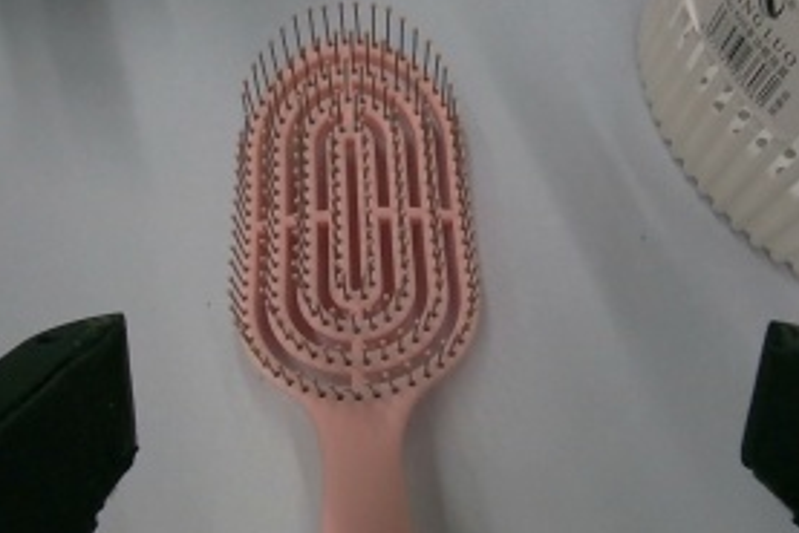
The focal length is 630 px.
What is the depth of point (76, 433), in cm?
7.4
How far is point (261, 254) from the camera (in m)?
0.194
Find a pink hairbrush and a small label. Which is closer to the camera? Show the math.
Pink hairbrush: at (356, 286), depth ~ 18.1 cm
Small label: at (788, 64), depth ~ 14.4 cm
Comparison: 14.4 < 18.1
Answer: small label
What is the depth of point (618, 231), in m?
0.199
